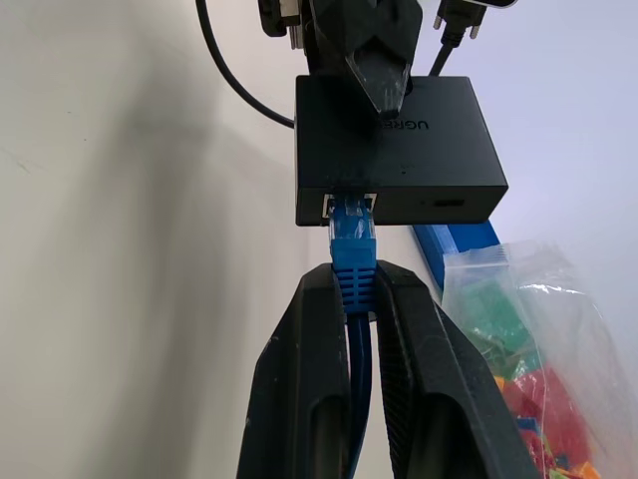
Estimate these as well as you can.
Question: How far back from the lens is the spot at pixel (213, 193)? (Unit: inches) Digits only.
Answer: 8.0

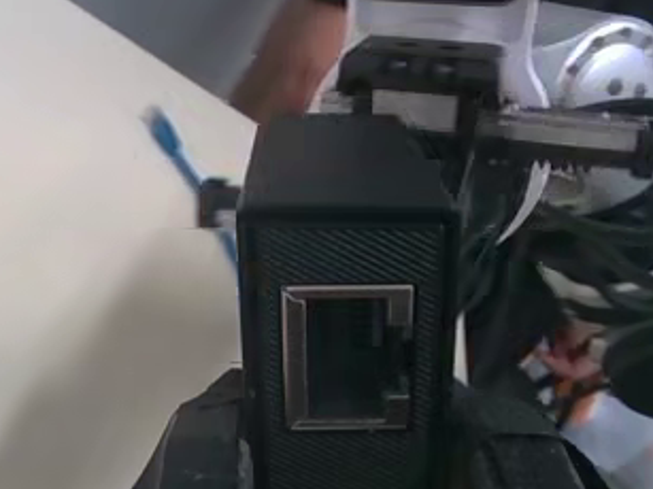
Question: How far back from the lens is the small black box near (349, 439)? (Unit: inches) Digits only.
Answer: 3.3

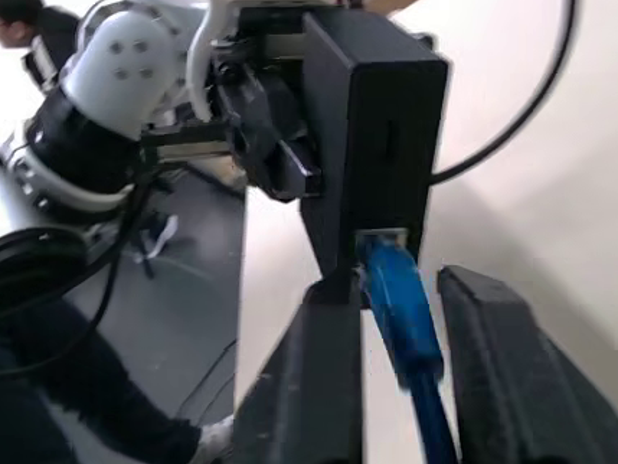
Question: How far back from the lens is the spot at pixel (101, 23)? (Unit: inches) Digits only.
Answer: 10.3

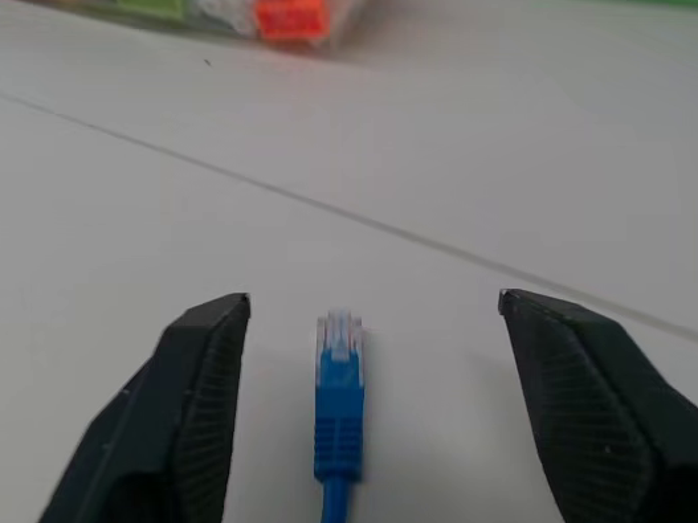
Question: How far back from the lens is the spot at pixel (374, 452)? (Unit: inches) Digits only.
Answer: 4.7

